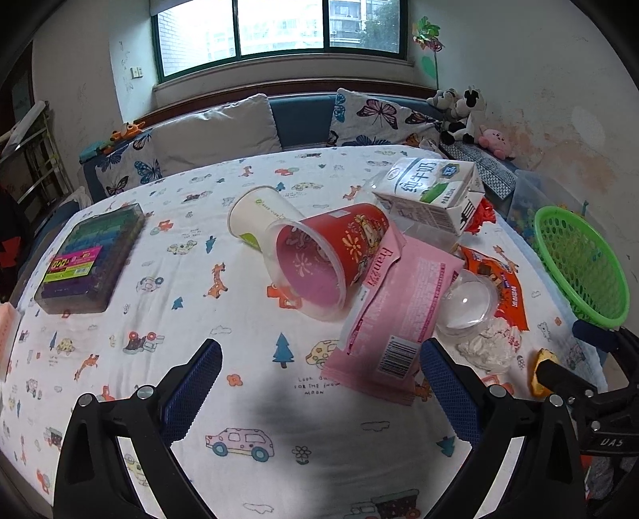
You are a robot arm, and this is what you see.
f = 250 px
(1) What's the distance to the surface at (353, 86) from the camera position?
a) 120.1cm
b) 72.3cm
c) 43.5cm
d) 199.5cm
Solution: a) 120.1cm
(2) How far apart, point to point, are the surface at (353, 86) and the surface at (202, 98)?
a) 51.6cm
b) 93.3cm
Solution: b) 93.3cm
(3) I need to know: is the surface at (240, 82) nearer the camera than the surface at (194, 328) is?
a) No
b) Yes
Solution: a) No
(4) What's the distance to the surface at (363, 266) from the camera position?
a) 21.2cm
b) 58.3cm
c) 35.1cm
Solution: a) 21.2cm
